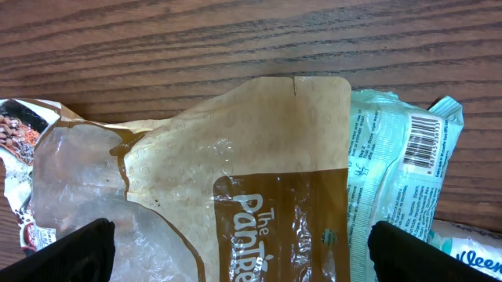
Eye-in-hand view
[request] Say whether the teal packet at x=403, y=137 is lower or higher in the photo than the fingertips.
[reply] In the photo, the teal packet at x=403, y=137 appears higher than the fingertips.
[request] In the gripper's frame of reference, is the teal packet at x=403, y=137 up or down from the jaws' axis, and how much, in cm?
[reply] It's 2.2 cm up.
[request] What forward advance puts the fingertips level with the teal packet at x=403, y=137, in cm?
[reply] Looks like 3.9 cm.
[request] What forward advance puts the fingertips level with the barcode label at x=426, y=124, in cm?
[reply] Looks like 4.1 cm.
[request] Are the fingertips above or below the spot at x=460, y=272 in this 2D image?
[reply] In the 2D image, the fingertips are above the spot at x=460, y=272.
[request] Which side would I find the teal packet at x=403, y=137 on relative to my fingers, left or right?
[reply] Easy: right.
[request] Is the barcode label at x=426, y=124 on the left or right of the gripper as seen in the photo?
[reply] Looks like right.
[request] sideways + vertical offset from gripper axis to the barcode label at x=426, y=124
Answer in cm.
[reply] Shift 8.4 cm right and 2.8 cm up.
